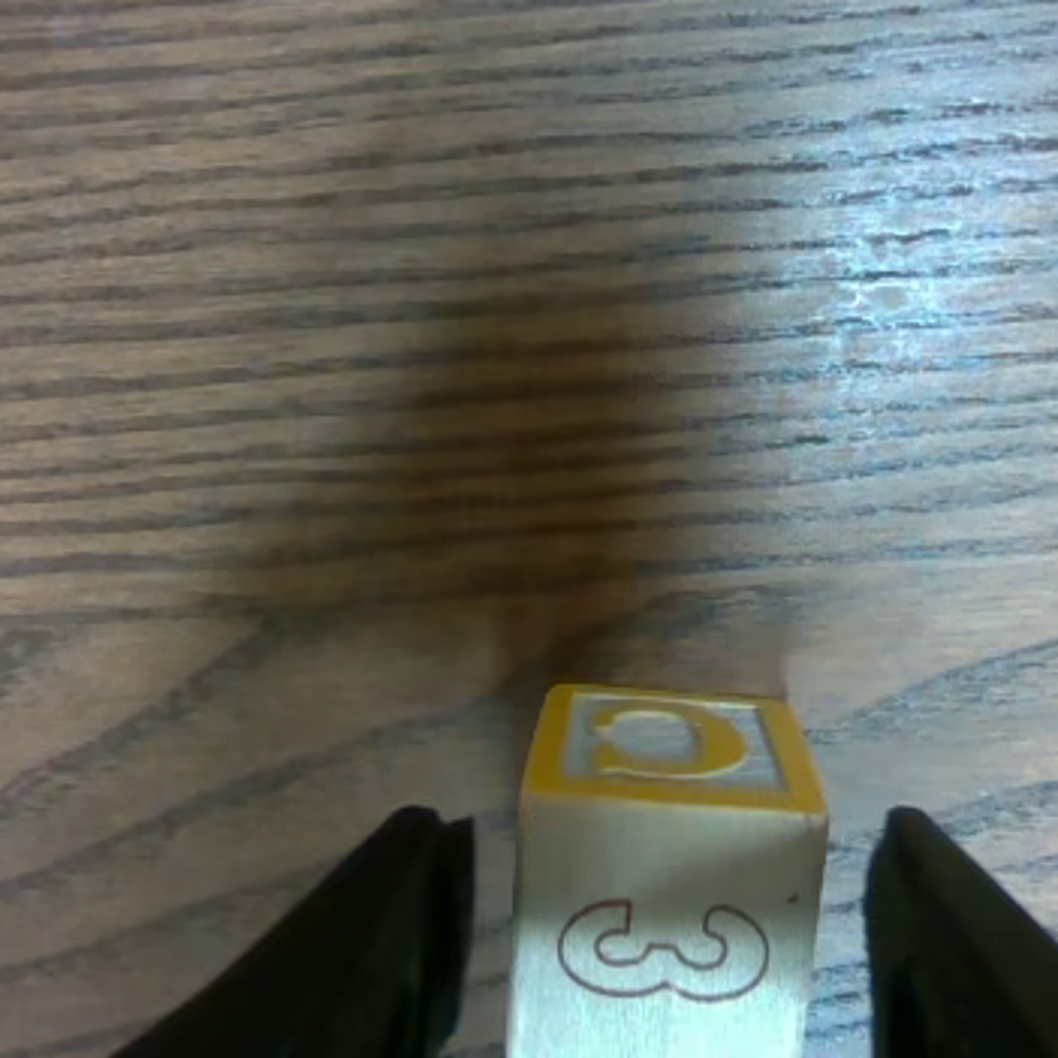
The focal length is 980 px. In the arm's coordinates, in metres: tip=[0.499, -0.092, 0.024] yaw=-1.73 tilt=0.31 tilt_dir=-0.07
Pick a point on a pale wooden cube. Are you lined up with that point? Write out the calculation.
Pale wooden cube: at (670, 797)
Going straight down, the gripper lands at: (627, 863)
Offset right in the picture: about 0.005 m
Offset up in the picture: about 0.009 m
Picture right, in the arm's axes = (cos(yaw), sin(yaw)) = (cos(-1.73), sin(-1.73)) = (-0.159, -0.987)
Picture up, in the arm's axes = (-sin(yaw), cos(yaw)) = (0.987, -0.159)
Move = offset right * picture right + offset up * picture up = 0.005 * (-0.159, -0.987) + 0.009 * (0.987, -0.159) = (0.008, -0.006) m
Goal = tip + move = (0.499, -0.092) + (0.008, -0.006) = (0.507, -0.098) m
Length of the move = sqrt(0.008^2 + (-0.006)^2) = 0.010 m
Lined up (within 0.02 m)? 0.010 < 0.02, so yes
